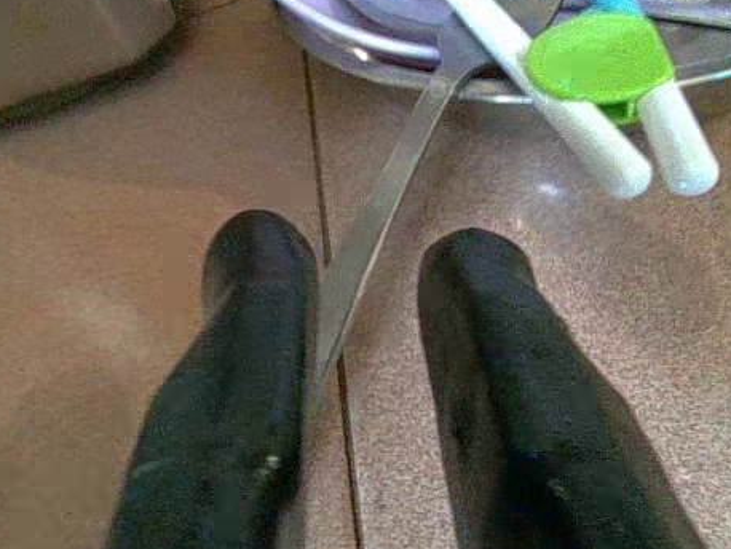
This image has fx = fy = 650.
How far away from the viewer does the fork at (x=444, y=74) sit? (in mm) About 141mm
How far away from the viewer does the point at (x=219, y=331) sit? (in mm) About 73mm
How far away from the viewer does the point at (x=276, y=55) sit? (in mm) About 220mm
How far away from the viewer does the point at (x=592, y=275) sit? (in mm) About 142mm
How far away from the viewer does the point at (x=288, y=305) sit? (in mm) About 77mm
How far away from the viewer does the point at (x=719, y=128) sit? (in mm) About 154mm
